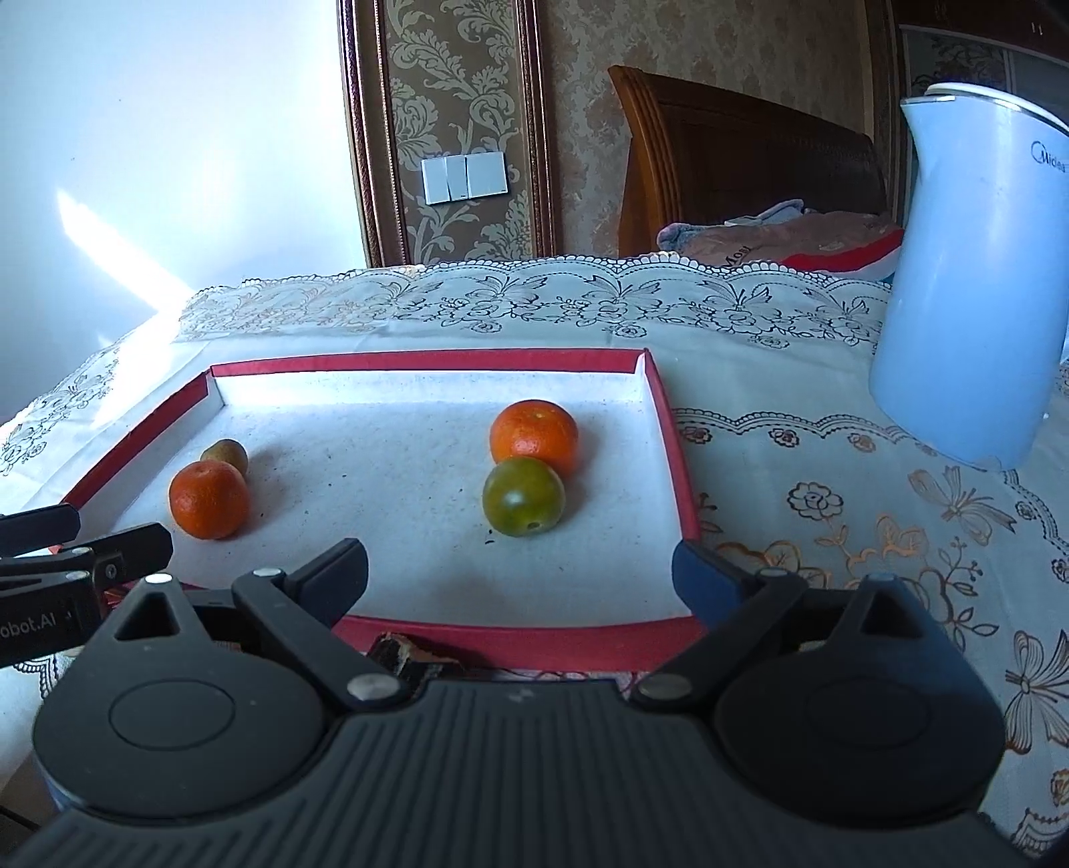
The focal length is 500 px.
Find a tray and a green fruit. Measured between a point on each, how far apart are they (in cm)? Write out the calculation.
Tray: at (373, 447), depth ≈ 27.6 cm
Green fruit: at (521, 493), depth ≈ 19.7 cm
Offset in the image plane ≈ 8.5 cm
Depth offset = 27.6 - 19.7 = 7.9 cm
Total distance = sqrt(offset in the image plane^2 + depth offset^2) = sqrt(8.5^2 + 7.9^2) = 11.6 cm
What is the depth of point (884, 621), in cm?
6.5
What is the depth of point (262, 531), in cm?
22.3
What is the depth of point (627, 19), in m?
0.928
